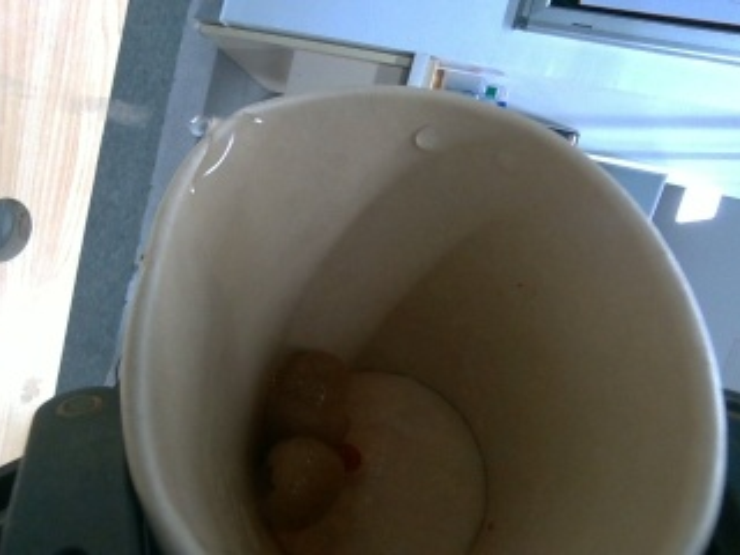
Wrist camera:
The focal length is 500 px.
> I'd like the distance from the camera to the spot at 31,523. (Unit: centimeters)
Maybe 5.0 centimeters.
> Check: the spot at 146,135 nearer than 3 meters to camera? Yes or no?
Yes
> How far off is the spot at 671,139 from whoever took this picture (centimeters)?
It's roughly 153.1 centimeters from the lens.
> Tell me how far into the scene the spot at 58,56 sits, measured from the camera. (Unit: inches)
Looks like 14.3 inches.
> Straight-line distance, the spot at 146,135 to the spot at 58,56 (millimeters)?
Estimated: 1109 millimeters.
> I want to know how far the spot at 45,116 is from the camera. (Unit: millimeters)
That's 366 millimeters.
